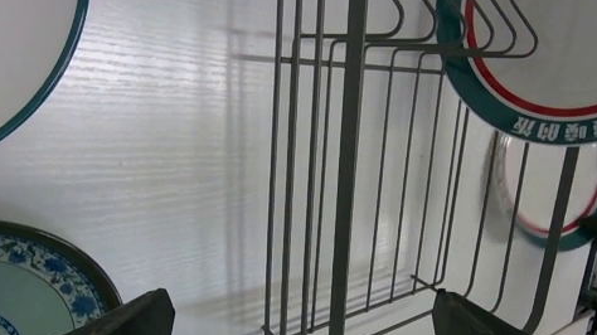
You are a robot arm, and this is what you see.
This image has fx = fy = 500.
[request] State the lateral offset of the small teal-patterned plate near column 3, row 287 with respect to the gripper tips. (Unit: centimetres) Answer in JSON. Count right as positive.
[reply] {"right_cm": -15}
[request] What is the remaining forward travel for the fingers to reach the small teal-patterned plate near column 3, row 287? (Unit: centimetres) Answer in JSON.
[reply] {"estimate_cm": 6}
